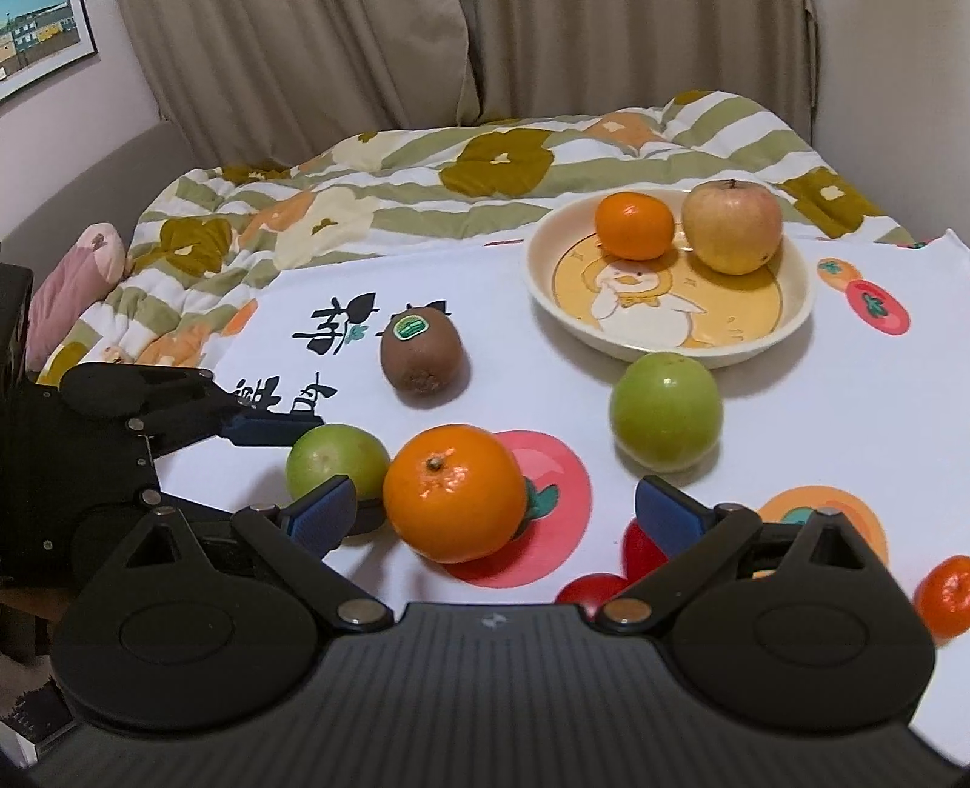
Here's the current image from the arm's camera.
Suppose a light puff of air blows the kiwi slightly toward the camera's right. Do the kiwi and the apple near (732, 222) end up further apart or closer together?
closer together
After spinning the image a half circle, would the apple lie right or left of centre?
left
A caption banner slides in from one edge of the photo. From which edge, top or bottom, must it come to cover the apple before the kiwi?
top
